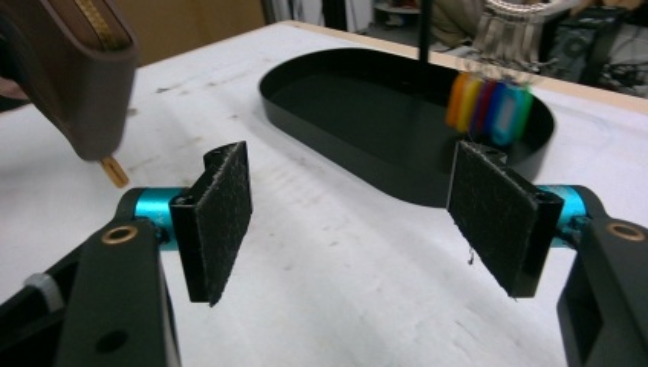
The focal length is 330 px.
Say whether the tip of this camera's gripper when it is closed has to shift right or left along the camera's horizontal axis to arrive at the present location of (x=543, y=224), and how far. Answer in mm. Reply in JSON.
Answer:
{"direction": "right", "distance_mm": 38}

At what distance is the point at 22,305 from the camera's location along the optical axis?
0.202 ft

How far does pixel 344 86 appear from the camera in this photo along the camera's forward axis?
0.395 metres

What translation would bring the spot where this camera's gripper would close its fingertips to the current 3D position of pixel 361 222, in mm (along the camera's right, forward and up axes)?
(17, 113, -20)

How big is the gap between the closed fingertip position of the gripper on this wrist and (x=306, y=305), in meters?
0.095

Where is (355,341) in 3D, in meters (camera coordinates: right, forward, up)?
(0.016, 0.164, -0.079)

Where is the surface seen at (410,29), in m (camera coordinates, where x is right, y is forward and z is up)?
(0.663, 2.533, 1.172)

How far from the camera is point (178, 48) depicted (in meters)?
1.709

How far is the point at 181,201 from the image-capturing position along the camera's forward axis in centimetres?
7.3

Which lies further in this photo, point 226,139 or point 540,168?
point 226,139

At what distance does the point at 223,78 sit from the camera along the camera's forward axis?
471 millimetres

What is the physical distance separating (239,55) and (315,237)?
0.428 metres

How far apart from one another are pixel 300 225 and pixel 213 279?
0.151 meters

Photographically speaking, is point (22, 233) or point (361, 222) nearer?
point (361, 222)

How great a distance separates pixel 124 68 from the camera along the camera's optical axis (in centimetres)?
14.2

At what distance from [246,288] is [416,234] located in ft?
0.359

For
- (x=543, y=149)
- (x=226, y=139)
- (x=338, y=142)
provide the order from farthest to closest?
1. (x=226, y=139)
2. (x=338, y=142)
3. (x=543, y=149)

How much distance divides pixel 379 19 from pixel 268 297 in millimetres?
2968

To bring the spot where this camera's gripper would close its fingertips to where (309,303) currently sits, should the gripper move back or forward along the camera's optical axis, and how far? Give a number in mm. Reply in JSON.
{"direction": "forward", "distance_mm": 71}

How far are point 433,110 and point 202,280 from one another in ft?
0.978

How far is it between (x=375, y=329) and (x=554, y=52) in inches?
65.45

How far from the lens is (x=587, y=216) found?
2.96 inches

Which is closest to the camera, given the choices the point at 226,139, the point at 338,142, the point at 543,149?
the point at 543,149

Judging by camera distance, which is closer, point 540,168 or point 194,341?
point 194,341

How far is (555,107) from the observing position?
11.95 inches

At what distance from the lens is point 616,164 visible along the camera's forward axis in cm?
23.6

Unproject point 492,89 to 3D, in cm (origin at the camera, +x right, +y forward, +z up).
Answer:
(12.4, 24.2, 6.9)
